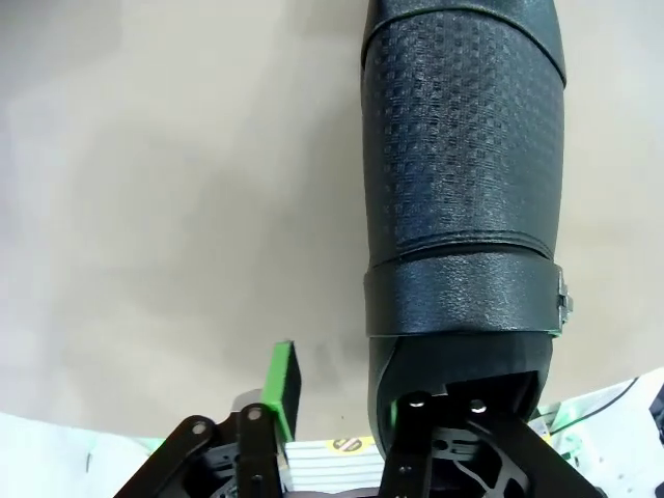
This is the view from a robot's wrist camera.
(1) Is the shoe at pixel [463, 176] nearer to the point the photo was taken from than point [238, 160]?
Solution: Yes.
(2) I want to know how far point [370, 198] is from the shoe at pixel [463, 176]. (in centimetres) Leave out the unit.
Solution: 3.4
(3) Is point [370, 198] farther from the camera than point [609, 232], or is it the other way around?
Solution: point [609, 232]
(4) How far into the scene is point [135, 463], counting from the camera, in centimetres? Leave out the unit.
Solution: 48.1
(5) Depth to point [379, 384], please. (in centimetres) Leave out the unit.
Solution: 11.0
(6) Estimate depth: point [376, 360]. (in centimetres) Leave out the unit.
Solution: 11.7
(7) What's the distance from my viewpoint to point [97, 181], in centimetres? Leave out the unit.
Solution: 16.9
